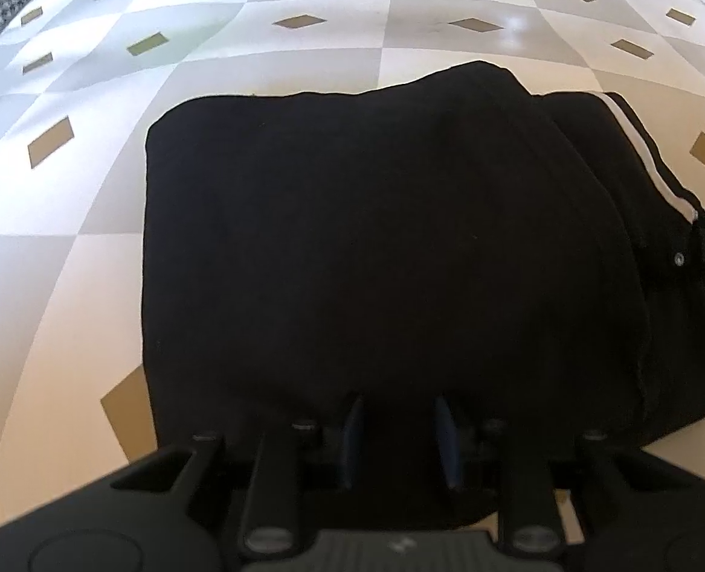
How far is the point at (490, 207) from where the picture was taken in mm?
roughly 170 mm
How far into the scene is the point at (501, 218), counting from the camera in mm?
roughly 167 mm
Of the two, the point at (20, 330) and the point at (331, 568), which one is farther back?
the point at (20, 330)
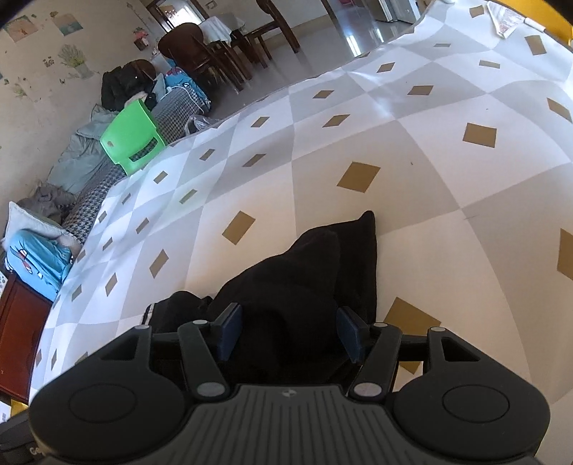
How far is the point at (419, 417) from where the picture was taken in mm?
roughly 44 mm
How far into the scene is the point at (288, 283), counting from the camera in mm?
roughly 153 mm
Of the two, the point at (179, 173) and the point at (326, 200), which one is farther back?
the point at (179, 173)
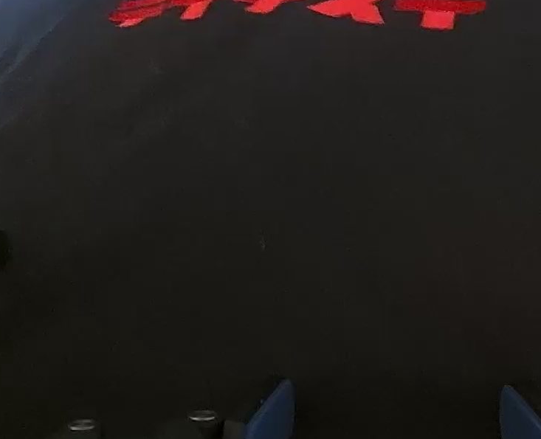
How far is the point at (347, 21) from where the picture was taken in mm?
roughly 253 mm
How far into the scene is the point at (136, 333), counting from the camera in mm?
roughly 189 mm
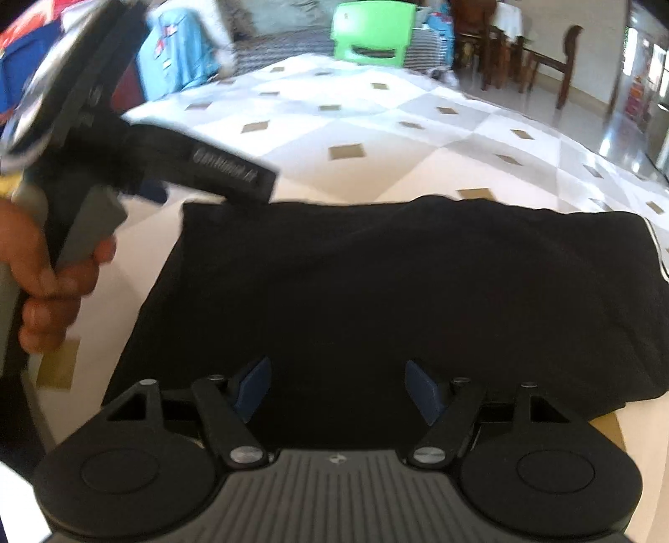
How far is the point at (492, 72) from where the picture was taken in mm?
roughly 1747 mm
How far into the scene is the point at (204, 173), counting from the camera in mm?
roughly 129 mm
